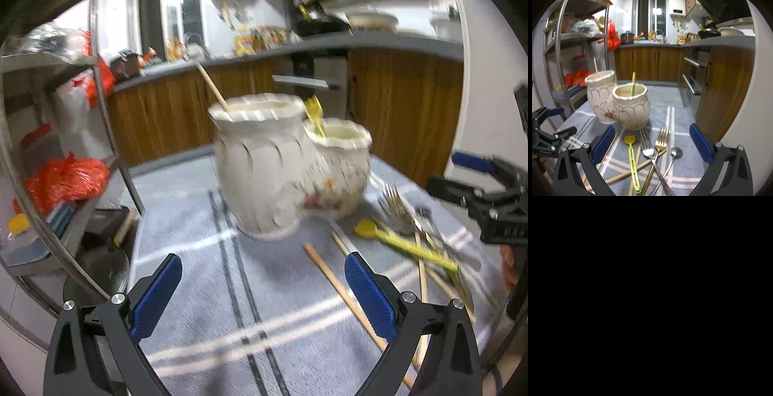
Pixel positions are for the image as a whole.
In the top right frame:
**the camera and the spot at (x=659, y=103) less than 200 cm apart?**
Yes

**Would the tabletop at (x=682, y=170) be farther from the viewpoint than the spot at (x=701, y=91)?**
No

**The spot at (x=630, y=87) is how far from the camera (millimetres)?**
About 237 mm from the camera.

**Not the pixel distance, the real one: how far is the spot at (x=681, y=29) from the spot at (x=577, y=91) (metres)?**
Best guess: 2.112 m.

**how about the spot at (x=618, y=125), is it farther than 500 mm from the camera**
No

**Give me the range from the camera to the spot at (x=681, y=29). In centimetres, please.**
It's 151.2 cm away.

